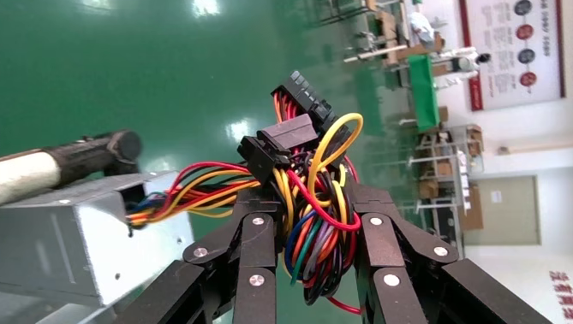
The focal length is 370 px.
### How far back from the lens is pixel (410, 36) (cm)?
It's roughly 372.1 centimeters from the lens.

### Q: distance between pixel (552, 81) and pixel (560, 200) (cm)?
It comes to 172.0 centimeters.

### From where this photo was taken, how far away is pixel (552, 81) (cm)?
Depth: 520.6 centimeters.

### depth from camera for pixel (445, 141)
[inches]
It's roughly 225.0 inches from the lens.

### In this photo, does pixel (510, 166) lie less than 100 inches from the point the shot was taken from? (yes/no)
No.

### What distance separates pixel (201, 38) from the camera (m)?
It's 1.794 meters away.

